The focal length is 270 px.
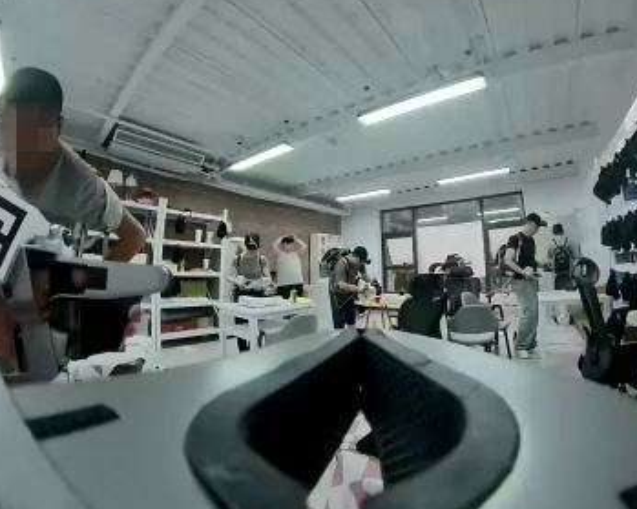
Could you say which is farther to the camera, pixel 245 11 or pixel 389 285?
pixel 389 285

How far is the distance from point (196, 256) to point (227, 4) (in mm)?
3571

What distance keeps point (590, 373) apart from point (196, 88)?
401.2cm

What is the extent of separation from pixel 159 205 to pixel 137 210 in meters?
0.484

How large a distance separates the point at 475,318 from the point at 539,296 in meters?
0.861

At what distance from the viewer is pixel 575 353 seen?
2.319 meters

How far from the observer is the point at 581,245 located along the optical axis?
3.568m

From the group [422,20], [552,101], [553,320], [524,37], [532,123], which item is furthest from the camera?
[553,320]

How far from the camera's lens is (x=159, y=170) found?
4.061 meters

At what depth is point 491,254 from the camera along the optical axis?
177.30 inches

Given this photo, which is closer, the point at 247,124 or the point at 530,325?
the point at 530,325

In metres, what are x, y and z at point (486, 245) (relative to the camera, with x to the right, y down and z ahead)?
(3.087, -0.072, 4.531)

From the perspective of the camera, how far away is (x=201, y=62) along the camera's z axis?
2057 millimetres

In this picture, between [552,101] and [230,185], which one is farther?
[230,185]

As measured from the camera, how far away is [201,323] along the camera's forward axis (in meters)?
4.169

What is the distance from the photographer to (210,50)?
74.71 inches

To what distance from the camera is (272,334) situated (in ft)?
7.412

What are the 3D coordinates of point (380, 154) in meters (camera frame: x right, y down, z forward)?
(0.957, -1.567, 4.023)

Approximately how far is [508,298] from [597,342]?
13.079 feet

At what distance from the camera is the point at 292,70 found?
214.8cm

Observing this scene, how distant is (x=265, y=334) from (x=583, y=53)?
3.493 metres

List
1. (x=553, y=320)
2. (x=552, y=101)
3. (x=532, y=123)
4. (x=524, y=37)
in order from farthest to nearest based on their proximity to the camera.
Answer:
(x=553, y=320) → (x=532, y=123) → (x=552, y=101) → (x=524, y=37)

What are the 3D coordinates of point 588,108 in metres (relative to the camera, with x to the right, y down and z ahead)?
(3.272, -1.645, 2.047)
